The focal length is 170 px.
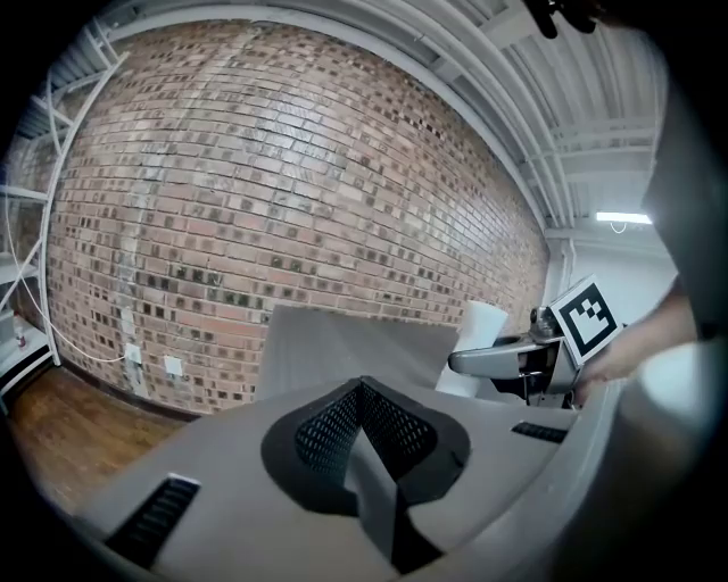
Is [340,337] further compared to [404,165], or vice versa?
[404,165]

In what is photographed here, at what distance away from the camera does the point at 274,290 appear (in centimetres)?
64.8

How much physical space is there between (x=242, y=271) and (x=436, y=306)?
1.053 meters

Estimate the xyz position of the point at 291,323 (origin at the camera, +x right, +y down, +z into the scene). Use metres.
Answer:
(-0.234, 0.114, 0.516)

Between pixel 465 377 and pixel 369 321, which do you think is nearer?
pixel 465 377

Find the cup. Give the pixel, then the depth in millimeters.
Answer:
[478,341], 175 millimeters

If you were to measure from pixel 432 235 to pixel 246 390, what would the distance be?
1.274 m

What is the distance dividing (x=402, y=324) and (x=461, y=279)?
590mm

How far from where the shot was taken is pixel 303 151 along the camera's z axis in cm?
58.7

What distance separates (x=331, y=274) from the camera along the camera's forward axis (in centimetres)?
73.7

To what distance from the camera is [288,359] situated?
12.71 inches

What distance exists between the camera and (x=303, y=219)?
2.122 feet

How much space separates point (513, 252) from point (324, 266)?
1.907 metres

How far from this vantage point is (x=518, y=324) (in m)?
1.894

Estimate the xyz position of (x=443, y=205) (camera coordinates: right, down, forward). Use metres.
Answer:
(0.473, -0.504, 0.935)

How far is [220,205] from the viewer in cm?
50.3

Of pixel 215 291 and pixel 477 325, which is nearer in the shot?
pixel 477 325

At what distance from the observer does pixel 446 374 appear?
0.630 feet
